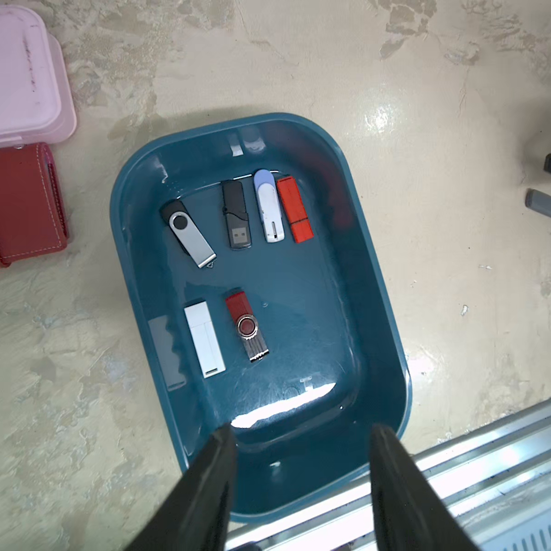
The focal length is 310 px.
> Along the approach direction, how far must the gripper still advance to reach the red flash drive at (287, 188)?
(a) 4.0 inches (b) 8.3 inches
b
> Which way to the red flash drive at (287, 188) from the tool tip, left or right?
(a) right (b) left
b
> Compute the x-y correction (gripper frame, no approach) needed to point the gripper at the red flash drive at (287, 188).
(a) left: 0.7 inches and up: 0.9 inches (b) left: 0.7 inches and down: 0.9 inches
a
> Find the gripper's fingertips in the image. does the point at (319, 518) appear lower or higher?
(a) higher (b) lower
b
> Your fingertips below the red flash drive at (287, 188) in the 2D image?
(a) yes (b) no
a
